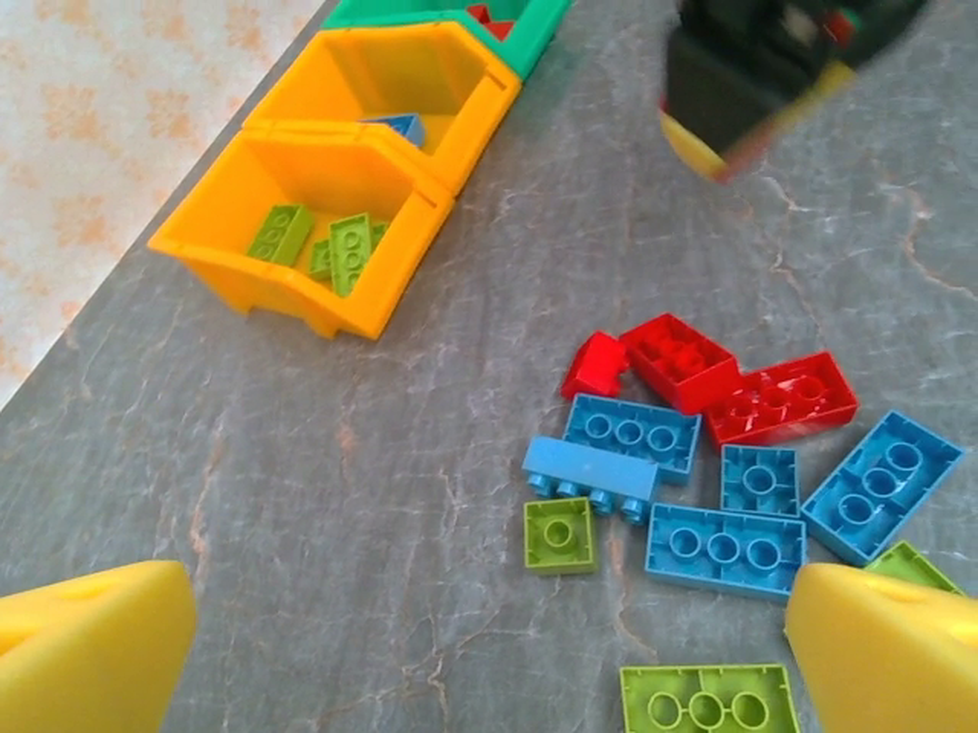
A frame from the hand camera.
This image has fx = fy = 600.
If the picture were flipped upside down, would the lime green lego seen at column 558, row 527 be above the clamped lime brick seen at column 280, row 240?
yes
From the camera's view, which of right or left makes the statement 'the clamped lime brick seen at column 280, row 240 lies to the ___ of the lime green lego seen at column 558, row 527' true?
left
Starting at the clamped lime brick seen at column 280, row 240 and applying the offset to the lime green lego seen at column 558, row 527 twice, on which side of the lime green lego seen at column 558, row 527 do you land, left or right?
right
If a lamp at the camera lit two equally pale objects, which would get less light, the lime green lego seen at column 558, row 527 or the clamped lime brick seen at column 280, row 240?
the clamped lime brick
